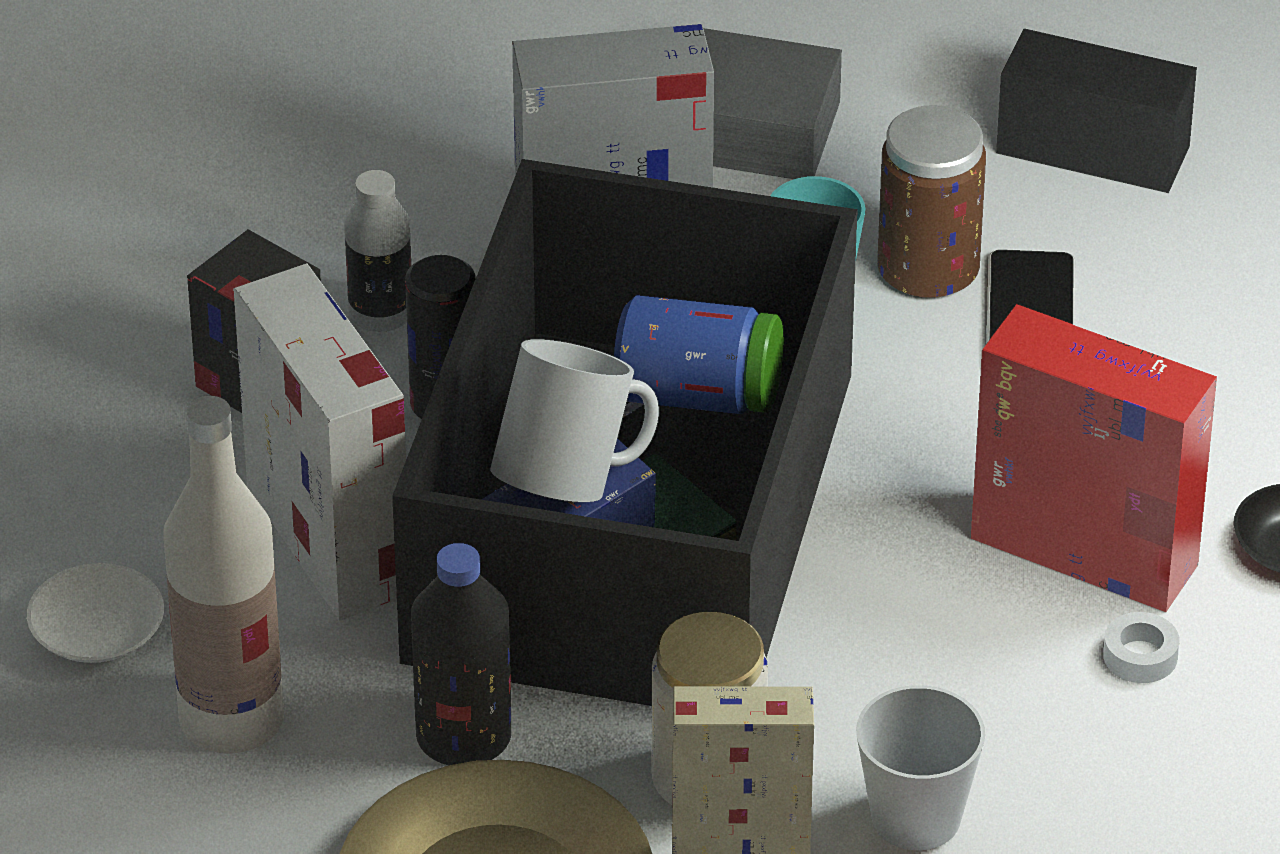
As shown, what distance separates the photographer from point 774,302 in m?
4.101

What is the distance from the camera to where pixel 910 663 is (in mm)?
3922

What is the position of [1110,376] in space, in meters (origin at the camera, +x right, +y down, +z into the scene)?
(0.339, -0.036, 3.864)

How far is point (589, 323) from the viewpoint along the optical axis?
4.160 metres

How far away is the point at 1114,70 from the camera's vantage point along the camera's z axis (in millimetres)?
4287

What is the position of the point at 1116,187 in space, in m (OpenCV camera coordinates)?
(0.383, -0.193, 4.312)

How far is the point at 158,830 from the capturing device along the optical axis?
3.801m

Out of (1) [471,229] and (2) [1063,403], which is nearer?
(2) [1063,403]

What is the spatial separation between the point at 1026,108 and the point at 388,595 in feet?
2.331

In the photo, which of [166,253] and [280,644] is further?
[166,253]

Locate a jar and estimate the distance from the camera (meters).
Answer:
(931, 201), 4.139 meters

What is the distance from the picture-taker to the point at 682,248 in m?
4.085

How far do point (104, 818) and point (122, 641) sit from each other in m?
0.173

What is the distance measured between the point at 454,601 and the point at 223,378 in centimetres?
42.9

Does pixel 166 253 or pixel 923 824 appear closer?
pixel 923 824

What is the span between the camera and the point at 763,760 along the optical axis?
12.001 ft

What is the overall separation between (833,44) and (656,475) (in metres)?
0.573

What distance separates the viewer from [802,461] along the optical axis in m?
3.951

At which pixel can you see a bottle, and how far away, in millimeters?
[461,662], 3773 millimeters
